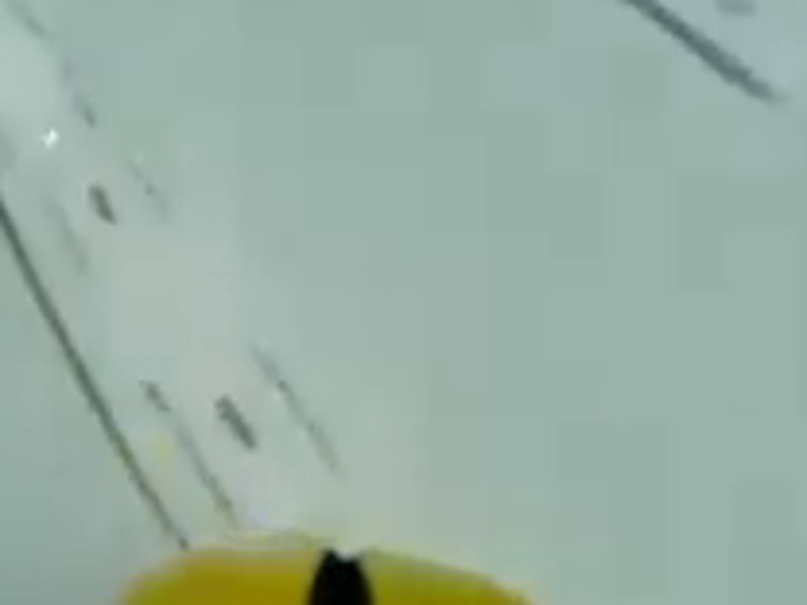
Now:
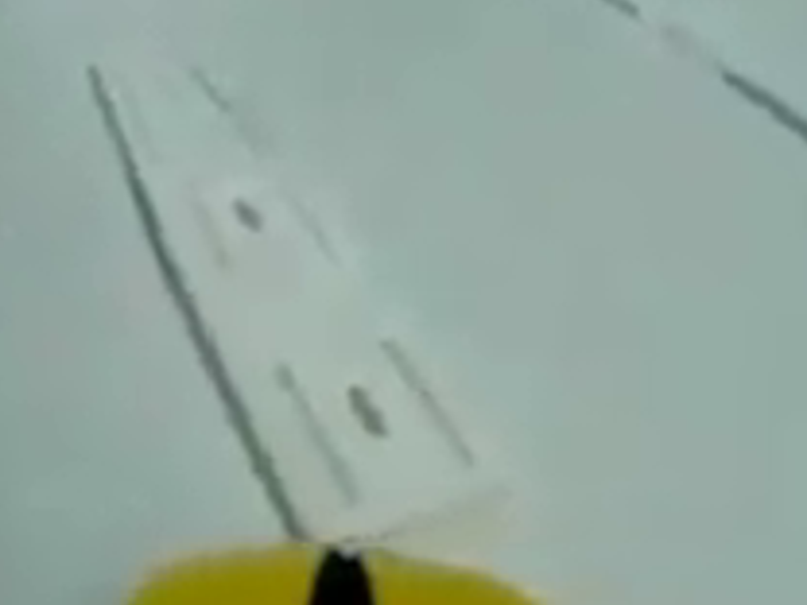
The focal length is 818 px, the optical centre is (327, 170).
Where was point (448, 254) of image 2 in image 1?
[273, 167]
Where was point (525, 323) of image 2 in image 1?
[353, 231]
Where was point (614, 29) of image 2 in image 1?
out of view
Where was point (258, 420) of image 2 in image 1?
[119, 368]
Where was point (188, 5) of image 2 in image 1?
out of view
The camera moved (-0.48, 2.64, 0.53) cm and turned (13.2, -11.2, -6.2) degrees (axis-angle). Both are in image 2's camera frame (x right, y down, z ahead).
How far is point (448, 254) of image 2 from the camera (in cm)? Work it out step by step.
Same point in image 1: (273, 167)
Lens distortion: small
With the camera's turn undone = (273, 167) rotated by (-13.2, 11.2, 6.2) degrees = (425, 362)
Shift in y = 362 − 254 = 108 px
Pixels from centre = 362 − 170 = 192 px
Depth = (focal length × move down − pixels from centre × move ahead) / shift = (818 × 2.64 − 192 × 0.53) / 108 = (2159.52 − 101.76) / 108 = 2057.76 / 108 = 19.1 cm
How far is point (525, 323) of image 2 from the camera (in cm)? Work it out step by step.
Same point in image 1: (353, 231)
Lens distortion: small
With the camera's turn undone = (353, 231) rotated by (-13.2, 11.2, 6.2) degrees = (504, 444)
Shift in y = 444 − 323 = 121 px
Pixels from centre = 444 − 170 = 274 px
Depth = (focal length × move down − pixels from centre × move ahead) / shift = (818 × 2.64 − 274 × 0.53) / 121 = (2159.52 − 145.22) / 121 = 2014.3 / 121 = 16.6 cm
